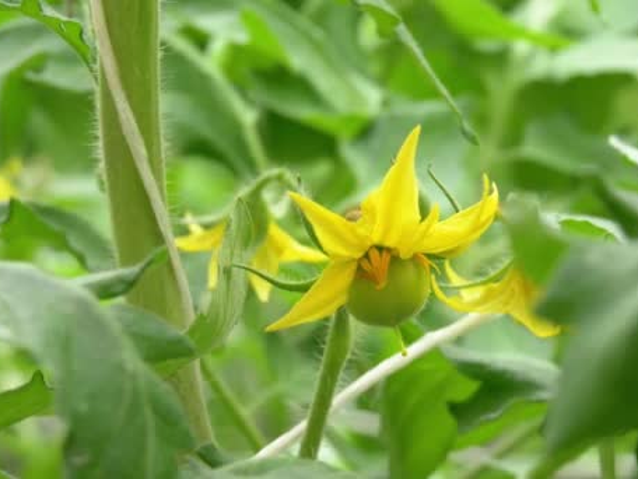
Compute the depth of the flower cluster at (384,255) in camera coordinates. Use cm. 22.5 cm
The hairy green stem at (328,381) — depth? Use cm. 23.6 cm
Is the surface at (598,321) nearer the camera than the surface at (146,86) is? yes
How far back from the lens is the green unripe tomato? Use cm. 22.5 cm
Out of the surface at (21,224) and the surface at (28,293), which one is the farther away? the surface at (21,224)
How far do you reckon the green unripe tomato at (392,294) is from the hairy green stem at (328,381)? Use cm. 1.8 cm
